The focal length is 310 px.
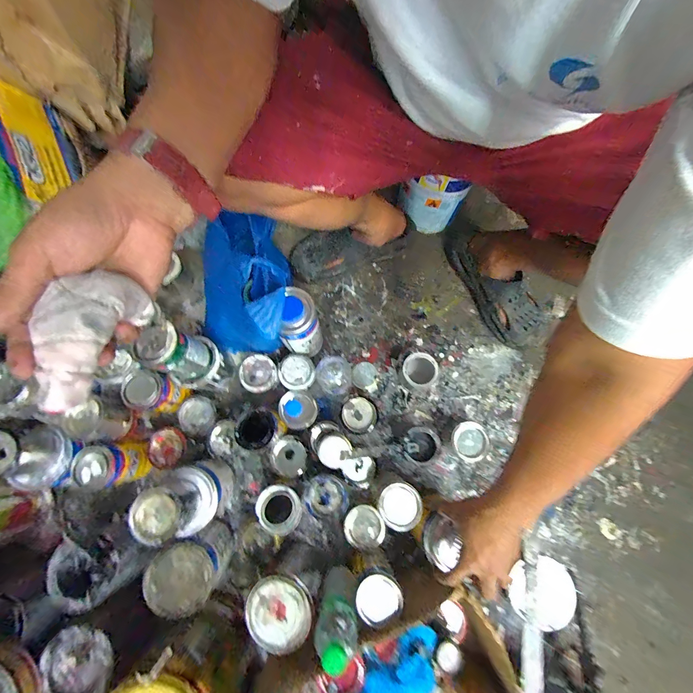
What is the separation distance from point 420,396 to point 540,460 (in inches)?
14.52

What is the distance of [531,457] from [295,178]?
0.417 meters

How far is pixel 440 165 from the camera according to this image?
1.527 ft

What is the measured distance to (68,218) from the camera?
0.201 metres

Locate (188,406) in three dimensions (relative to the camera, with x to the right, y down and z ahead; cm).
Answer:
(-31.0, 11.8, 61.3)

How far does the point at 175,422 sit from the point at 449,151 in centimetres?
69.5

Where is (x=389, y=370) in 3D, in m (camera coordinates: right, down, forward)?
(0.097, 0.055, 0.704)

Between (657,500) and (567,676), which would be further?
(657,500)

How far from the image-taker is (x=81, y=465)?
0.523 metres

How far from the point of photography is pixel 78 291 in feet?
0.707

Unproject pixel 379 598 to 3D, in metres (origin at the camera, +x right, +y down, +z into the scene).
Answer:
(0.051, 0.392, 0.487)

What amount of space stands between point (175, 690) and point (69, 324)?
49.9cm

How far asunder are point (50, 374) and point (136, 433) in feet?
1.581

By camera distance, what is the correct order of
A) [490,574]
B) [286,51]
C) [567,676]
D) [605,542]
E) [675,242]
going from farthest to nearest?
[605,542]
[567,676]
[490,574]
[286,51]
[675,242]

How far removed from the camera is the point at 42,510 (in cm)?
60.2

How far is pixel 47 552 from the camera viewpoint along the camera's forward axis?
0.577 meters

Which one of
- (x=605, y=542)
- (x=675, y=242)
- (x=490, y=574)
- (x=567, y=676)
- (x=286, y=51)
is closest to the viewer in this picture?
(x=675, y=242)

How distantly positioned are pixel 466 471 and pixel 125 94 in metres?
0.997

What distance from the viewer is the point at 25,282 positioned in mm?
202

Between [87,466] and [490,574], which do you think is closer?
[490,574]

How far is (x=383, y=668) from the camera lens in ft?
1.593

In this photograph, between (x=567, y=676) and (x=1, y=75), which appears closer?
(x=1, y=75)

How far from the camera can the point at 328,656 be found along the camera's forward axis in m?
0.402
